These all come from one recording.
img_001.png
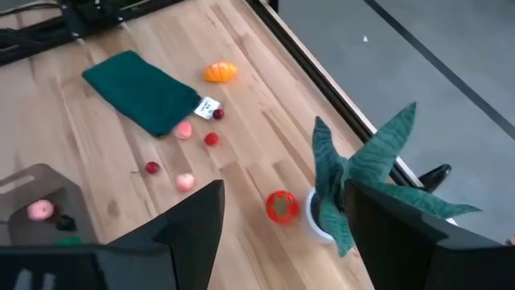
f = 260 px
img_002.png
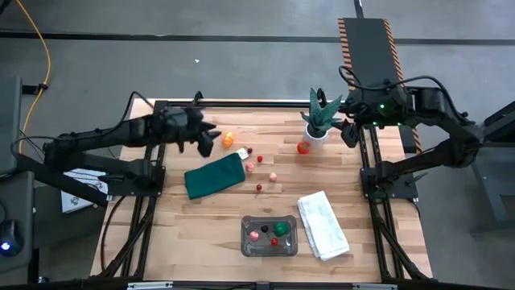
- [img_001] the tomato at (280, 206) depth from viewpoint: 42.7 cm
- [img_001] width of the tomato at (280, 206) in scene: 5.5 cm
